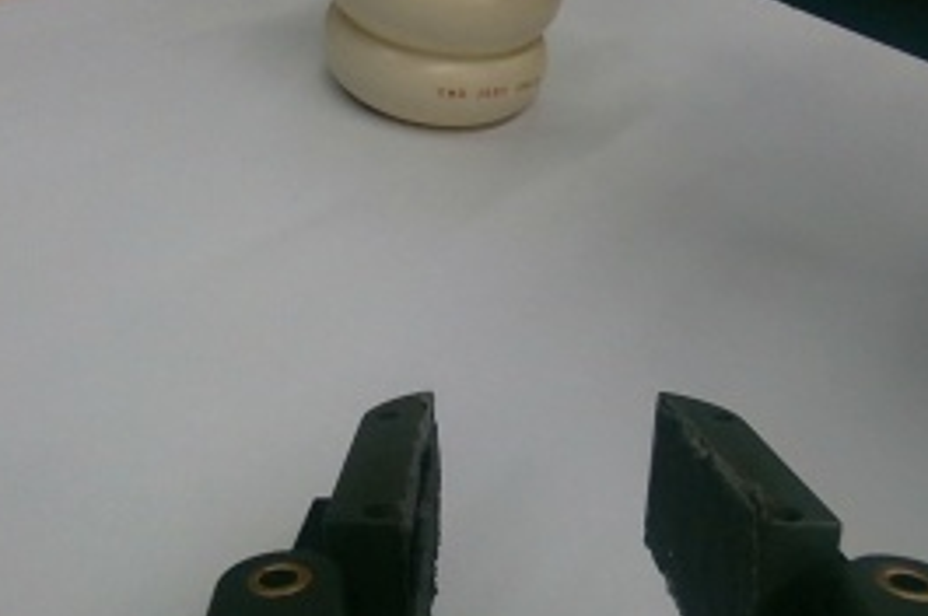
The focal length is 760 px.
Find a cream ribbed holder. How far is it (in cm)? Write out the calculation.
Pixel: (435, 50)
Opposite edges: (327, 57), (544, 57)
Apparent size = 544 − 327 = 217 px
Actual size ≈ 9.4 cm
Depth = focal length × actual size / apparent size = 760 × 9.4 / 217 = 32.9 cm
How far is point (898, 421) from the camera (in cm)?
26.4
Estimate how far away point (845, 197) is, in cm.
35.1
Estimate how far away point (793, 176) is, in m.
0.356
